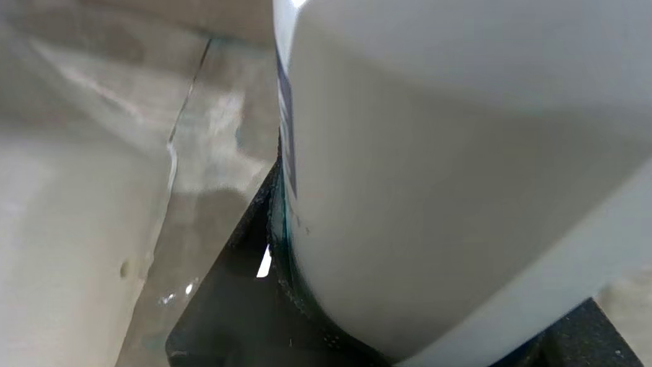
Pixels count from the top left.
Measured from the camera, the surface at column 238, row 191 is 0.421 m away.
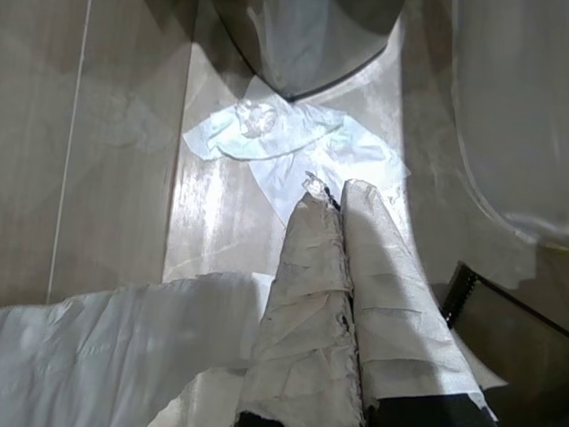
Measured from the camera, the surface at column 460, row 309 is 0.637 m away.
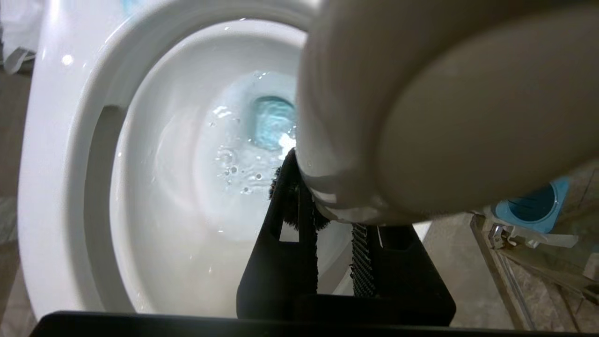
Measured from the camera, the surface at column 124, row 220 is 0.352 m away.
